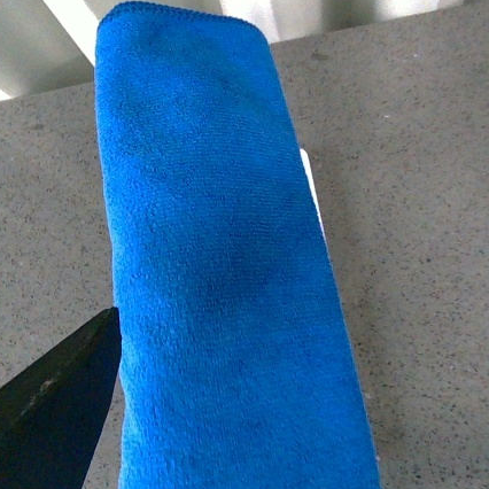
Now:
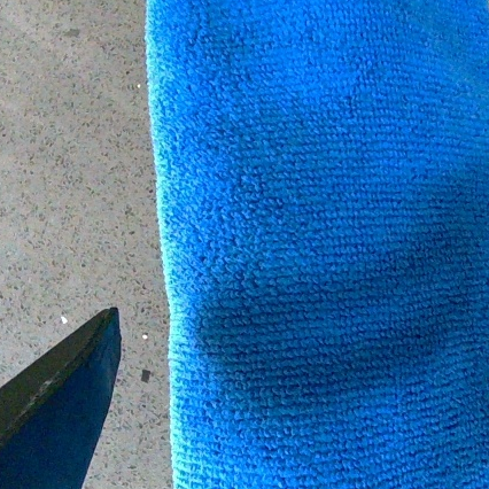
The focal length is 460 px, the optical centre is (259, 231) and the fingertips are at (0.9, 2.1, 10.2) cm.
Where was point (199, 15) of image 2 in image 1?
[122, 95]
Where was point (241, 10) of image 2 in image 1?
[143, 92]
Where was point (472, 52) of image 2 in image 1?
[270, 108]
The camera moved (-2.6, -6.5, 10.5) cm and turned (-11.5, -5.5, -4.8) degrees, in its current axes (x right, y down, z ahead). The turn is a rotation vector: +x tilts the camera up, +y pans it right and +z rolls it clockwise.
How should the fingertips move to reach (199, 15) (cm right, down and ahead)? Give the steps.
Same point in image 1: (122, 95)
Lens distortion: small
With the camera's turn undone = (122, 95) rotated by (11.5, 5.5, 4.8) degrees = (176, -19)
Shift in y = -19 - 15 = -34 px
Pixels from centre = -19 - 231 = -250 px
Depth = (focal length * move down - pixels from centre * move ahead) / shift = (460 * (-6.5) - (-250) * 10.5) / (-34) = (-2990 - (-2625)) / (-34) = -365 / (-34) = 10.7 cm
Right of the camera = (x - centre x) * depth / focal length = (199 - 259) * 10.7 / 460 = -1.4 cm
Down from the camera = (y - centre y) * depth / focal length = (15 - 231) * 10.7 / 460 = -5.0 cm
From the fingertips = (right, down, depth) - fingertips = (-1.4, -5.0, 10.7) - (0.9, 2.1, 10.2) = (-2.3, -7.1, 0.5) cm
Is that point where the fingertips would close? no
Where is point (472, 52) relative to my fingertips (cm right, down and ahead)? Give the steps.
Same point in image 1: (270, 108)
Lens distortion: small
With the camera's turn undone = (270, 108) rotated by (11.5, 5.5, 4.8) degrees = (332, 4)
Shift in x = 332 - 472 = -140 px
Pixels from centre = 332 - 259 = 73 px
Depth = (focal length * move right - pixels from centre * move ahead) / shift = (460 * (-2.6) - 73 * 10.5) / (-140) = (-1196 - 766.5) / (-140) = -1962.5 / (-140) = 14.0 cm
Right of the camera = (x - centre x) * depth / focal length = (472 - 259) * 14.0 / 460 = 6.5 cm
Down from the camera = (y - centre y) * depth / focal length = (52 - 231) * 14.0 / 460 = -5.4 cm
From the fingertips = (right, down, depth) - fingertips = (6.5, -5.4, 14.0) - (0.9, 2.1, 10.2) = (5.6, -7.5, 3.8) cm
Is that point where the fingertips would close? no
